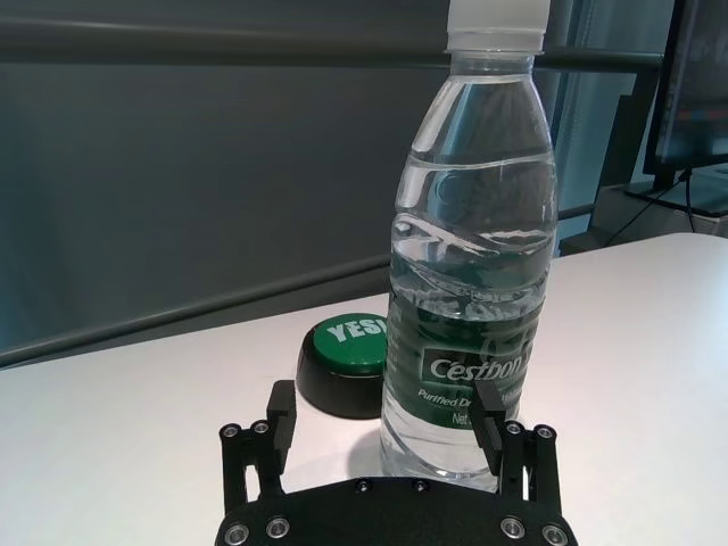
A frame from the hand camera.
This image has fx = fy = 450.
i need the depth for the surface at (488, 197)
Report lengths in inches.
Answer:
The camera is 5.7in from the surface at (488, 197).
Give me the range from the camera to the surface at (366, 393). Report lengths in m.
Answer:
The camera is 0.271m from the surface at (366, 393).
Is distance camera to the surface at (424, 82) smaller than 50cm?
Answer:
no
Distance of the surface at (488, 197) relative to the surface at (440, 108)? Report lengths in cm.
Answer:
Around 3.4cm.
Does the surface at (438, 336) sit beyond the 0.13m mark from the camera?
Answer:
yes
